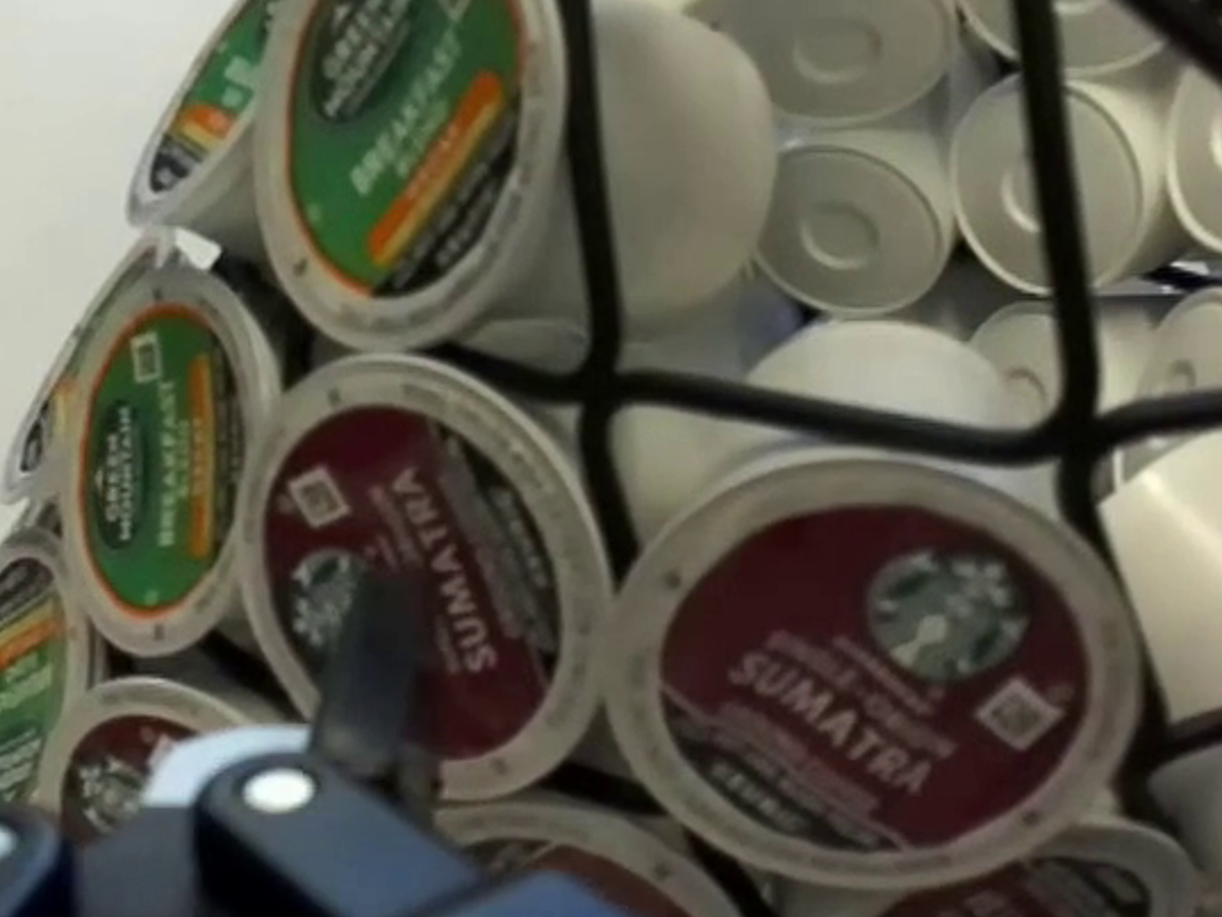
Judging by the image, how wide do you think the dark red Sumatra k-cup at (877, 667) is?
4.9 centimeters

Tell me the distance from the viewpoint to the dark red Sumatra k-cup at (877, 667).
15.6 centimeters

